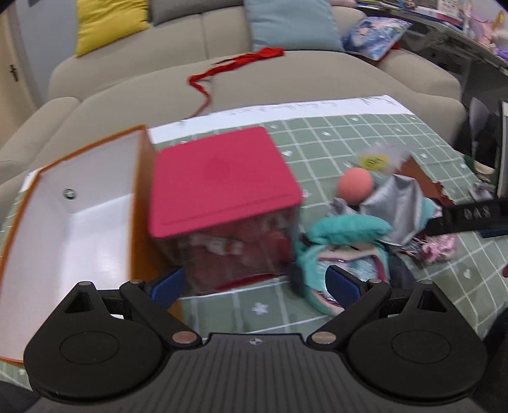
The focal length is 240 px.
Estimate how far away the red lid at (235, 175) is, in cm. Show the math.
Real size ~ 11.5 cm
Opposite edges: (151, 196), (285, 163)
Size in the image = sqrt((285 - 151)**2 + (196 - 163)**2) = 138 px
Distance = focal length * real size / size in the image = 240 * 11.5 / 138 = 20.0 cm
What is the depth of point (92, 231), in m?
0.31
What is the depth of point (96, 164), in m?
0.29
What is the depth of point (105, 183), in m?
0.32
